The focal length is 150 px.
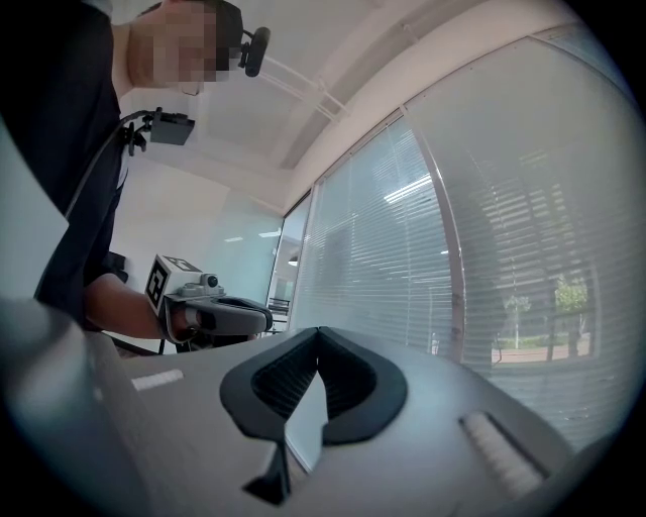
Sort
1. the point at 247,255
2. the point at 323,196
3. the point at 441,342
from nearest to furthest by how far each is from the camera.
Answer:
the point at 441,342 → the point at 323,196 → the point at 247,255

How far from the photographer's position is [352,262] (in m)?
0.745

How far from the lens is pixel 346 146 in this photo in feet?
3.414

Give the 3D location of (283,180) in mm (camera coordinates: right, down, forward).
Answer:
(-580, -1201, 2294)

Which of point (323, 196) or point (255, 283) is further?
point (255, 283)

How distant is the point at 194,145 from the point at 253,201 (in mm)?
1401

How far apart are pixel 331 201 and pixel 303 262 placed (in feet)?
1.632

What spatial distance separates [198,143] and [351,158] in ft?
7.819

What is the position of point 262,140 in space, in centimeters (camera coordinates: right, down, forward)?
(-80.2, -162.8, 181.9)

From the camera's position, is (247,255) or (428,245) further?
(247,255)

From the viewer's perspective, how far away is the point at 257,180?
6.841 ft

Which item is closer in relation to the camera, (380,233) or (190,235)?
(380,233)

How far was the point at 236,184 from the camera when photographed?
1.904m

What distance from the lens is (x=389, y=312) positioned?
1.689 feet

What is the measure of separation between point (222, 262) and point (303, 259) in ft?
3.377

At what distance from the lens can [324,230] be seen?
104.0cm

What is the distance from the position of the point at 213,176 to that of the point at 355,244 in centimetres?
219.6

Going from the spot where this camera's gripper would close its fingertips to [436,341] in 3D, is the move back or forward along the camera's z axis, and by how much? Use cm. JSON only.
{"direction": "forward", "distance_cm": 23.3}

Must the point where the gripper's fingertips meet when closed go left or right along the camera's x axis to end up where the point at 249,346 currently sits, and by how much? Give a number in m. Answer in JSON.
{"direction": "left", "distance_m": 0.030}

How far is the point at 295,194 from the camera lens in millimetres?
1799

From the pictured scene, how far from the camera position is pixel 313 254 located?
1072 millimetres

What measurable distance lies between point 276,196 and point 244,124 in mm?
1125

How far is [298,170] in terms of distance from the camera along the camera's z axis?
2.047 metres

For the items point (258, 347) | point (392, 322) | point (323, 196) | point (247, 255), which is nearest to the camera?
point (258, 347)

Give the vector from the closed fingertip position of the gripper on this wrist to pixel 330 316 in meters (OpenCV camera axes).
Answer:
(0.067, 0.272, 0.660)

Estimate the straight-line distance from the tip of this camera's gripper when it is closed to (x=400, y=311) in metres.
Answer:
0.496

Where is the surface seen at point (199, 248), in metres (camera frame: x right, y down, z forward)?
(-1.299, -0.061, 1.412)
